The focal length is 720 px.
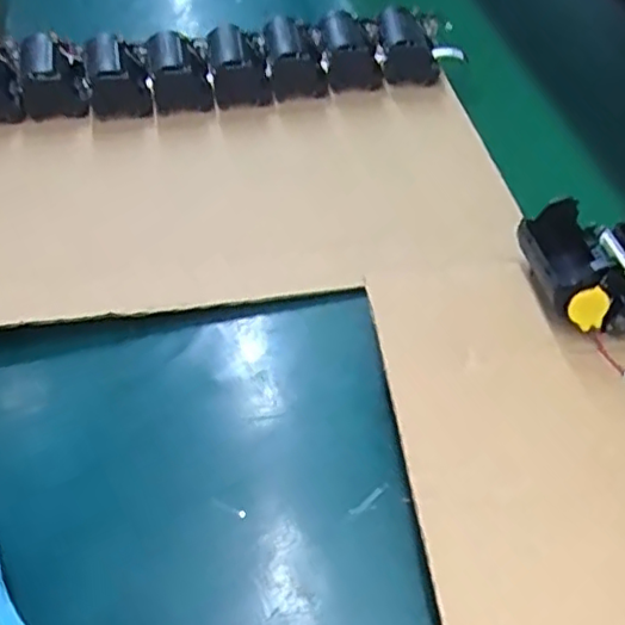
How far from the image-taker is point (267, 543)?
1.203 feet

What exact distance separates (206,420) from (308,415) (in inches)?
2.29

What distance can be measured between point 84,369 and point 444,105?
0.343m

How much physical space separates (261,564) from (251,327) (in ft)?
0.481

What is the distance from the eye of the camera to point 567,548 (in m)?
0.298

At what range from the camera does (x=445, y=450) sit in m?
0.326

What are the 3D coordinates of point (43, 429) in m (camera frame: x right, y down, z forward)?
(-0.153, 0.067, 0.411)

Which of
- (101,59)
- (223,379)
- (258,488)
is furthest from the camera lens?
(101,59)

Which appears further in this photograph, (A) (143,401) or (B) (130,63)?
(B) (130,63)

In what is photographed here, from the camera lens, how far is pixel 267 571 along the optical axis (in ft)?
1.173

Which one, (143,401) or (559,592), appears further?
(143,401)

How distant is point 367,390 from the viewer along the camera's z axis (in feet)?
1.326

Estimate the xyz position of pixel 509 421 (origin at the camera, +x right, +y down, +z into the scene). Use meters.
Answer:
(0.093, 0.052, 0.340)

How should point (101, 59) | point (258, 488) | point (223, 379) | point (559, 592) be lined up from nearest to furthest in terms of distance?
point (559, 592) < point (258, 488) < point (223, 379) < point (101, 59)

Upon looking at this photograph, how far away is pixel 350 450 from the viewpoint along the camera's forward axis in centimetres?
38.6

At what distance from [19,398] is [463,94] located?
0.398m

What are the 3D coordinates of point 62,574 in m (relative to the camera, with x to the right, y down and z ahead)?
(-0.131, 0.137, 0.377)

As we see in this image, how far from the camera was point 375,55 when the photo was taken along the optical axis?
587mm

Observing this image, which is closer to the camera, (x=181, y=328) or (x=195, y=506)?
(x=195, y=506)

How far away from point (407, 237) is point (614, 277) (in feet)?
0.430

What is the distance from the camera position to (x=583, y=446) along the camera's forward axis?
1.088ft

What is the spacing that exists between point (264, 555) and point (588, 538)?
0.155 m

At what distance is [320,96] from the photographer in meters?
0.582
